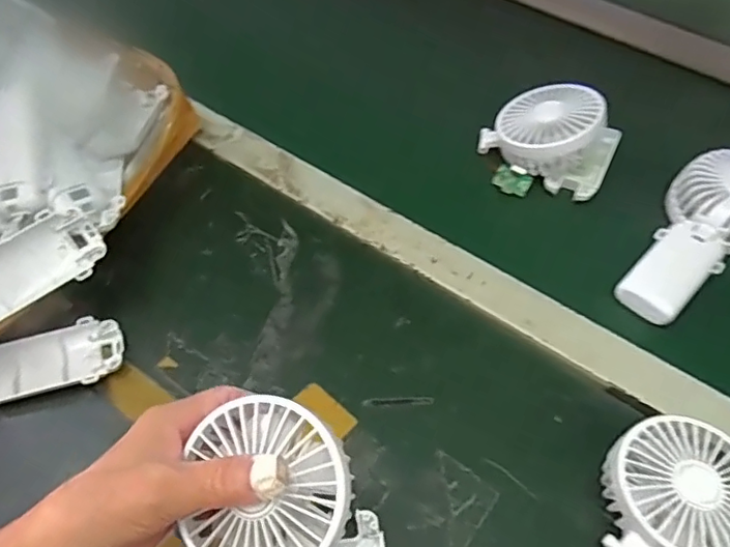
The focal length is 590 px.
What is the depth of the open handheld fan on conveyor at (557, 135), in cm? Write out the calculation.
Opposite edges: (503, 106), (609, 166)
True span ≈ 10.9 cm
Span in the image = √((609 − 503)² + (166 − 106)²) = 122 px
Depth = focal length × true span / span in the image = 590 × 10.9 / 122 = 52.7 cm
